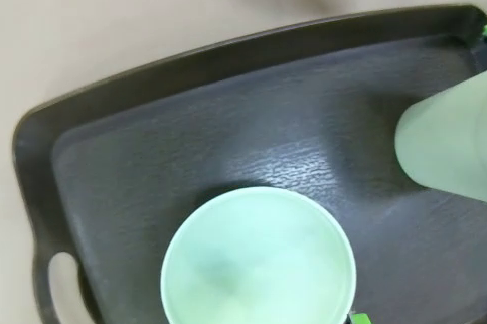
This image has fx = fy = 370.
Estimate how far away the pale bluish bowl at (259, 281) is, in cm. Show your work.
Physical size ≈ 12.3 cm
Edges: (161, 280), (355, 280)
Size in the image = 355 - 161 = 194 px
Depth = focal length · physical size / size in the image = 370 · 12.3 / 194 = 23.5 cm
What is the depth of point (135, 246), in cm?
25.5
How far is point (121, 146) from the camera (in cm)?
24.7
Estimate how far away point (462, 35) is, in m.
0.267
